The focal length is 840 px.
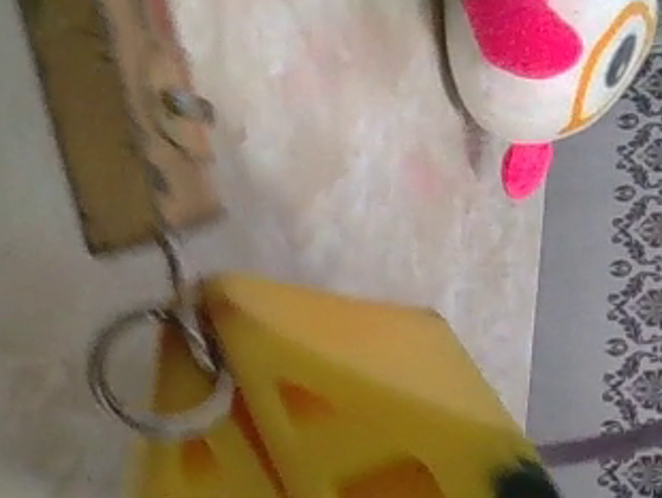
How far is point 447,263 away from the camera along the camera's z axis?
38.3 cm

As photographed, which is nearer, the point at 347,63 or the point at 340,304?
the point at 340,304

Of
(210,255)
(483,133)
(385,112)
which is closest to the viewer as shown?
(210,255)

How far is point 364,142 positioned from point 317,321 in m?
0.205

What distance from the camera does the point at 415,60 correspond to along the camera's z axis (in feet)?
1.137

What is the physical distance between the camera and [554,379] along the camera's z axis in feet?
2.026

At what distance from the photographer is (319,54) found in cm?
26.4

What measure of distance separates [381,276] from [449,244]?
86 mm

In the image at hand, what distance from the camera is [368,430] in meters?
0.086

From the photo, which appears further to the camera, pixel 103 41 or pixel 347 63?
pixel 347 63

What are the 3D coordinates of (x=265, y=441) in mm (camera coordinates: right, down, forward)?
(-7, 20, 85)

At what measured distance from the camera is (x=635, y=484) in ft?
1.870

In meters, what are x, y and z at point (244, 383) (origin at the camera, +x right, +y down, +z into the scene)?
(-0.009, 0.014, 0.086)

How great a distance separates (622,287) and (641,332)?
0.037 meters

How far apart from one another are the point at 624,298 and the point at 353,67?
40.4cm

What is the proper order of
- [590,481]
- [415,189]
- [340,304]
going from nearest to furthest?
1. [340,304]
2. [415,189]
3. [590,481]

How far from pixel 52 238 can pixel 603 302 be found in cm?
53.6

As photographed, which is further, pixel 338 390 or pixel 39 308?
pixel 39 308

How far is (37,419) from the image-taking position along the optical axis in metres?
0.149

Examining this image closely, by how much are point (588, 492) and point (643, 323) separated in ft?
0.414

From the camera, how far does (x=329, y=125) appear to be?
270 millimetres

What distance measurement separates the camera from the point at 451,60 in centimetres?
36.6

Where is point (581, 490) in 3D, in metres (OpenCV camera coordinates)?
(0.173, 0.167, 0.581)
